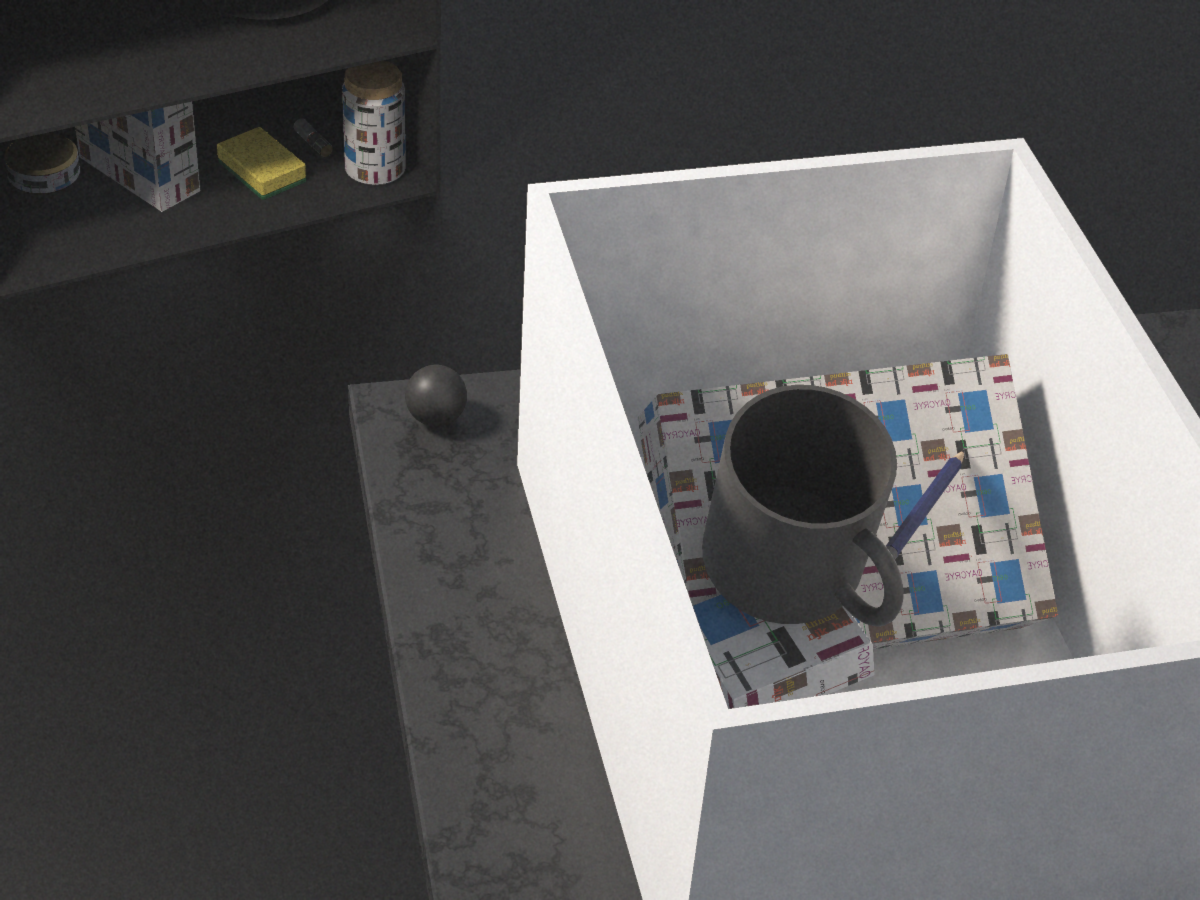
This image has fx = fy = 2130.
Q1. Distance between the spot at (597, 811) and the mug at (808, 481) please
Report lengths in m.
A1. 0.21 m

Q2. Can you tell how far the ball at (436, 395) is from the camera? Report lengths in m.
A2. 1.35 m

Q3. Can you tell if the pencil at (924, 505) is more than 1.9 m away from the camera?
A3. no

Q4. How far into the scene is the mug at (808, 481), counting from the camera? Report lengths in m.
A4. 1.18 m

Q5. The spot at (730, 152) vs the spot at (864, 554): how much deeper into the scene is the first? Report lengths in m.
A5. 1.56 m

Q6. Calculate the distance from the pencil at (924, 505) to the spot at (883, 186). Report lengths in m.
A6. 0.20 m

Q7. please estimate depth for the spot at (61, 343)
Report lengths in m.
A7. 2.35 m

